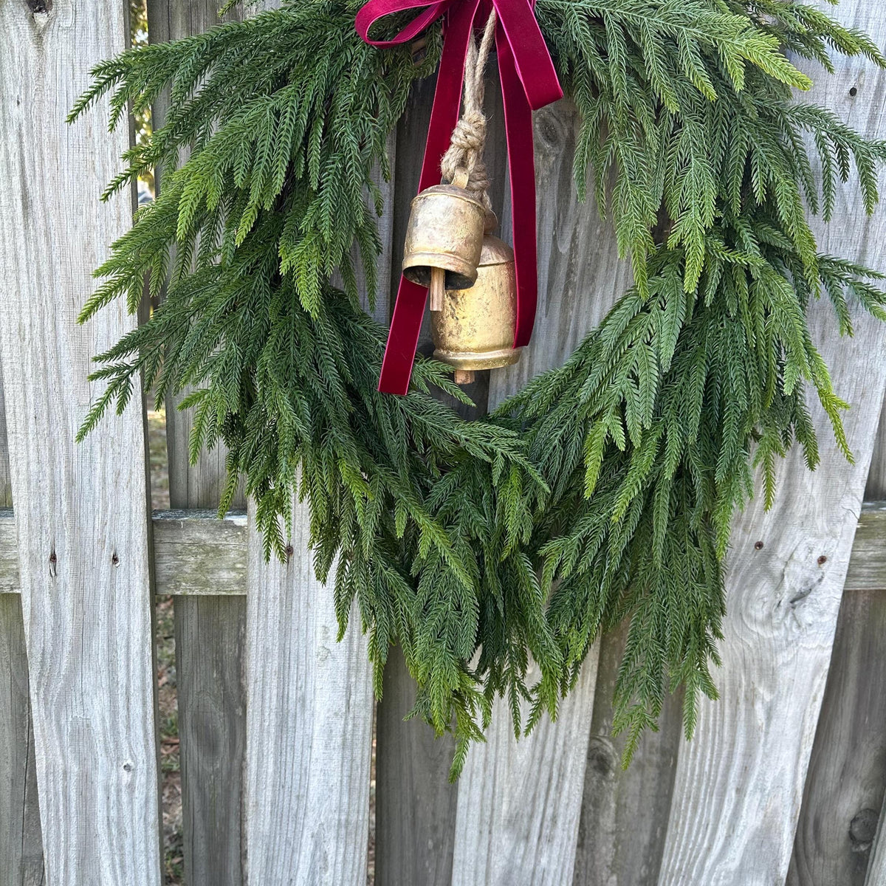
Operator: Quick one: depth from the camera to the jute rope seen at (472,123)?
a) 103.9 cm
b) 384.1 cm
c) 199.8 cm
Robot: a)
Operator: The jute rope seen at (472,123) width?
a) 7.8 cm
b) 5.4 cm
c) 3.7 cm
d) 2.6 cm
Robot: d)
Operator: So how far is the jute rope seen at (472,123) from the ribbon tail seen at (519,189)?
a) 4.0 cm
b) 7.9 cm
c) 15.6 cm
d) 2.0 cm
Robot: b)
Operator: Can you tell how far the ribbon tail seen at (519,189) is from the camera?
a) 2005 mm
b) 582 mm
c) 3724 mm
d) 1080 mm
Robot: d)
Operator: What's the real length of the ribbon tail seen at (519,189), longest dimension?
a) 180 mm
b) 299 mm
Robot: b)
